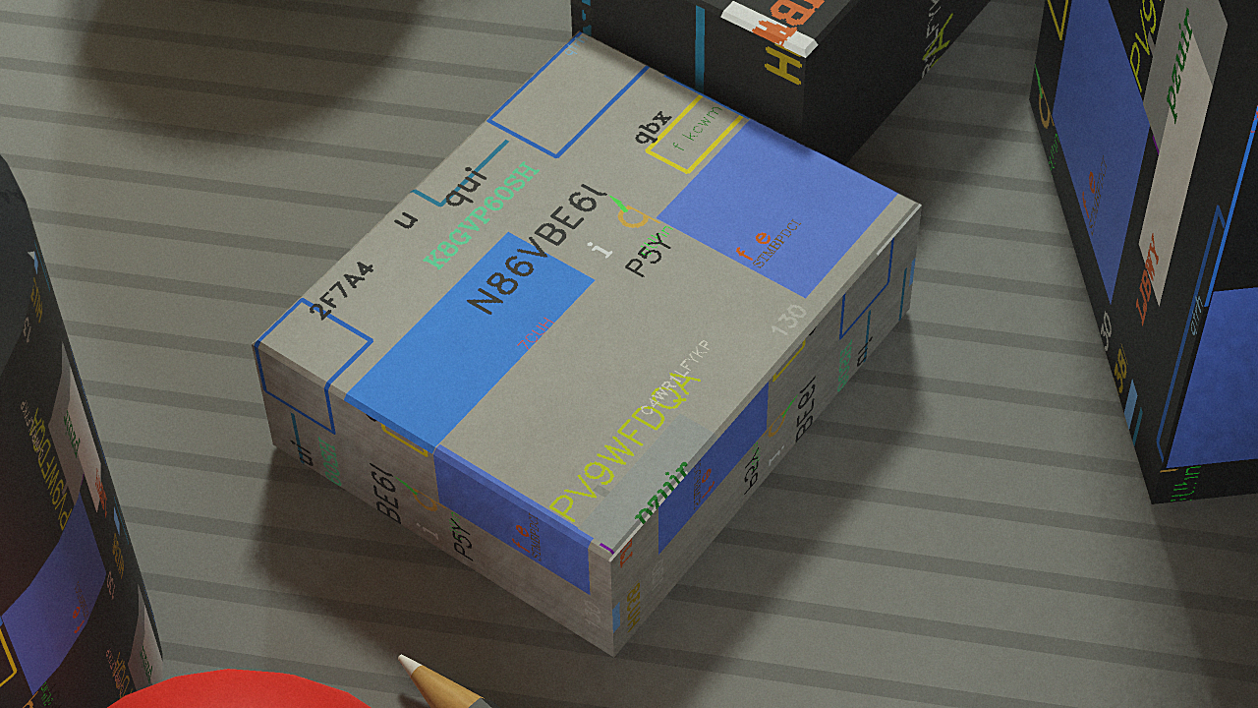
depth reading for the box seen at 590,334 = 37.9 centimeters
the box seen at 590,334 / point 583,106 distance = 4.9 centimeters
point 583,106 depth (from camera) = 40.9 centimeters
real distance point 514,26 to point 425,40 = 1.7 centimeters
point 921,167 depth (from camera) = 43.8 centimeters
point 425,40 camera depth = 45.9 centimeters
